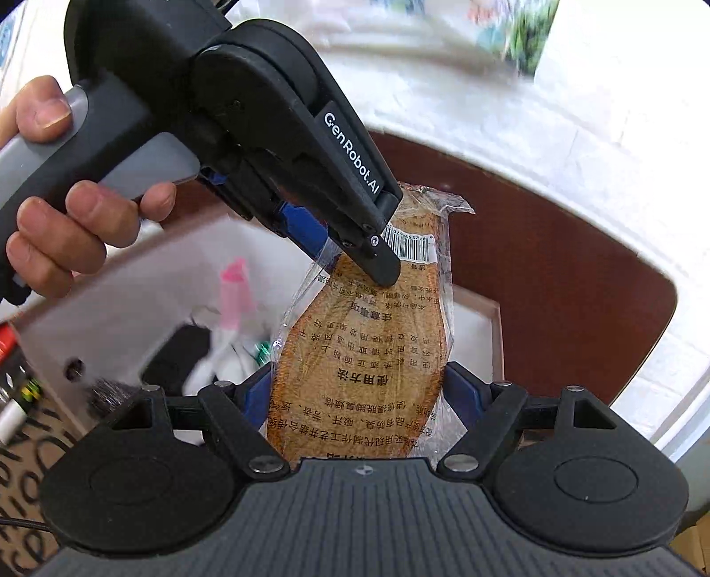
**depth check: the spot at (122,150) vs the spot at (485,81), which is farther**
the spot at (485,81)

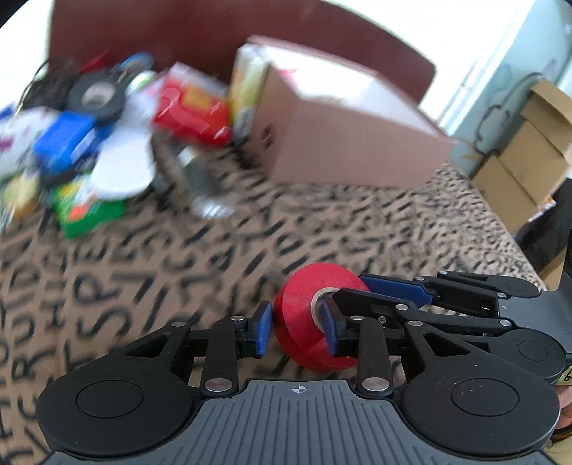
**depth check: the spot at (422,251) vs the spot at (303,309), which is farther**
the spot at (422,251)

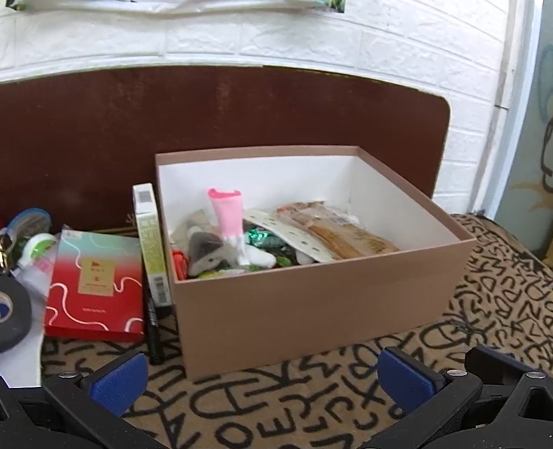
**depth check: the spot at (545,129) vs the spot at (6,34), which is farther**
the spot at (545,129)

